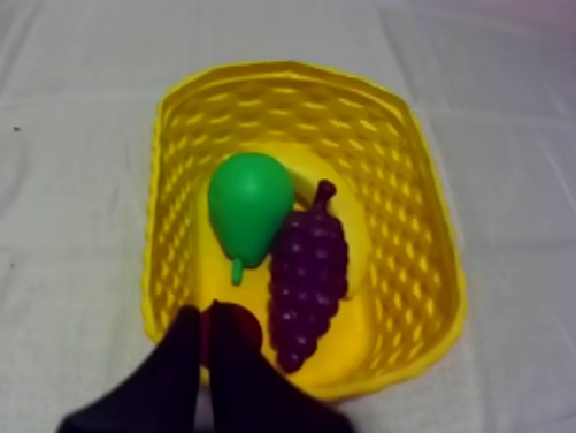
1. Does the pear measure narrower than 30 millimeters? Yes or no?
no
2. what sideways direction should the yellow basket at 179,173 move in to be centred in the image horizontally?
right
